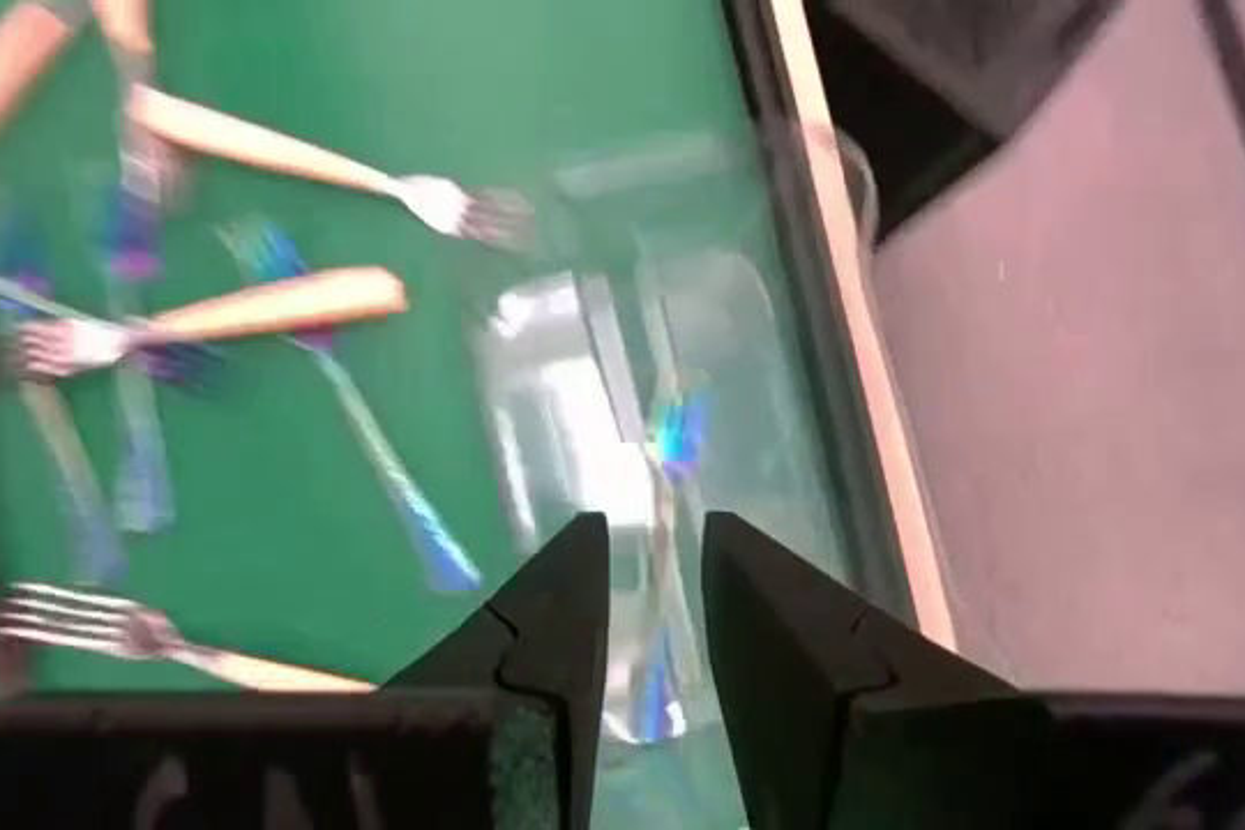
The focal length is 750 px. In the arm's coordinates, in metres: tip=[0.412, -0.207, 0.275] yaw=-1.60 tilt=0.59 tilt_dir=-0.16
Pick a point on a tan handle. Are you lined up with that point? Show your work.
Tan handle: at (215, 134)
Where the gripper would land: (545, 572)
Gap right in the picture ≈ -0.173 m
Gap up in the picture ≈ 0.219 m
Picture right, in the arm's axes = (cos(yaw), sin(yaw)) = (cos(-1.60), sin(-1.60)) = (-0.029, -1.000)
Picture up, in the arm's axes = (-sin(yaw), cos(yaw)) = (1.000, -0.029)
Move = gap right · picture right + gap up · picture up = -0.173 · (-0.029, -1.000) + 0.219 · (1.000, -0.029) = (0.224, 0.167) m
Target = tip + move = (0.412, -0.207) + (0.224, 0.167) = (0.636, -0.040) m
Distance to move = √(0.224² + 0.167²) = 0.279 m
Lined up (within 0.02 m)? 0.279 ≥ 0.02, so no
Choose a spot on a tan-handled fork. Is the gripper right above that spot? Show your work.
Tan-handled fork: at (337, 296)
Where the gripper would land: (545, 572)
Gap right in the picture ≈ -0.105 m
Gap up in the picture ≈ 0.132 m
Picture right, in the arm's axes = (cos(yaw), sin(yaw)) = (cos(-1.60), sin(-1.60)) = (-0.029, -1.000)
Picture up, in the arm's axes = (-sin(yaw), cos(yaw)) = (1.000, -0.029)
Move = gap right · picture right + gap up · picture up = -0.105 · (-0.029, -1.000) + 0.132 · (1.000, -0.029) = (0.135, 0.101) m
Target = tip + move = (0.412, -0.207) + (0.135, 0.101) = (0.547, -0.106) m
Distance to move = √(0.135² + 0.101²) = 0.169 m
Lined up (within 0.02 m)? 0.169 ≥ 0.02, so no
